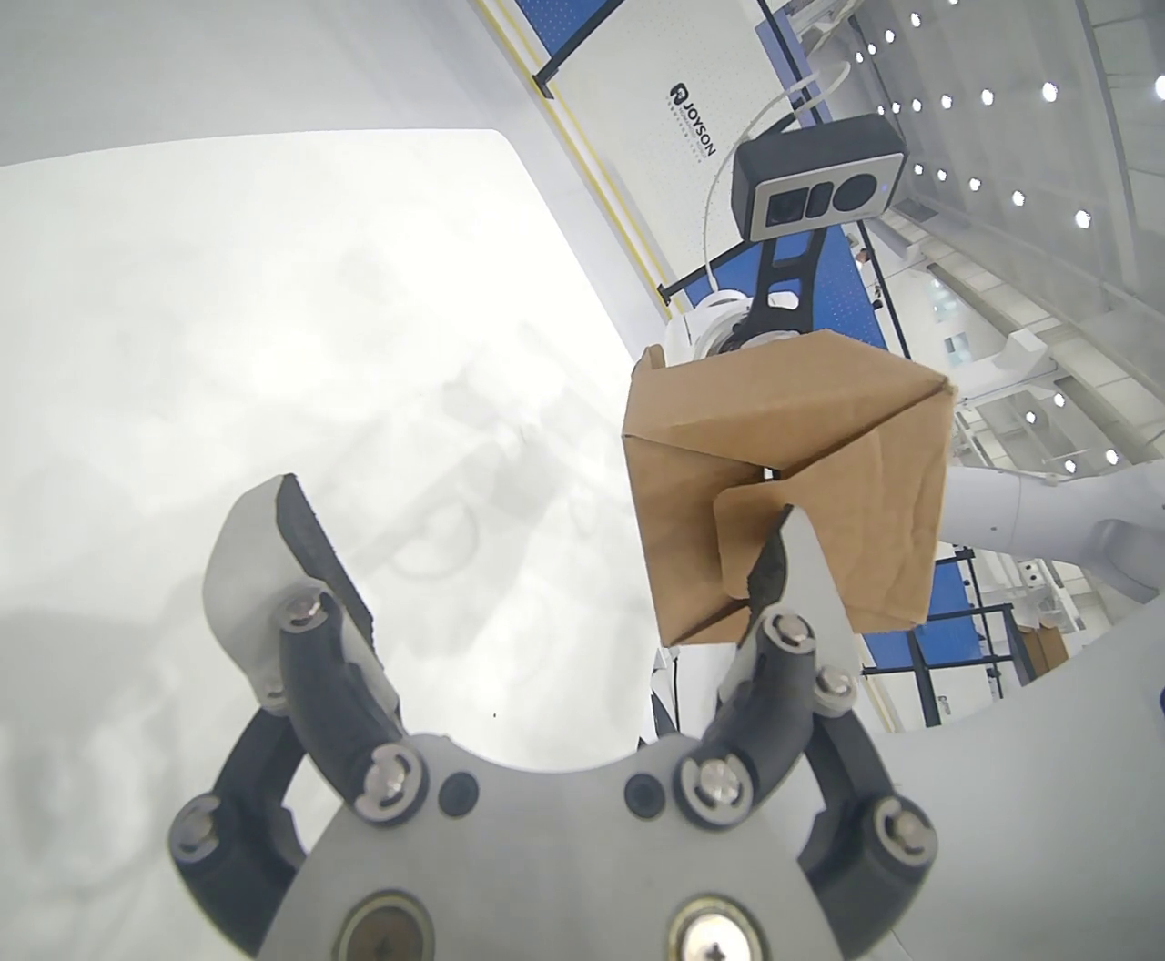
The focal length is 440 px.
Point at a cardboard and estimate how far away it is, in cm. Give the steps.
Location: (851, 425)
Edge pixels: (632, 497), (943, 474)
Size in pixels = √((943 − 632)² + (497 − 474)²) = 312 px
Actual size ≈ 8.1 cm
Distance from the camera = focal length × actual size ÷ size in pixels = 440 × 8.1 ÷ 312 = 11.4 cm
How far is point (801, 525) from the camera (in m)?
0.111
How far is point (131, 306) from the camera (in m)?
0.203
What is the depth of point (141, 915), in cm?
14.2
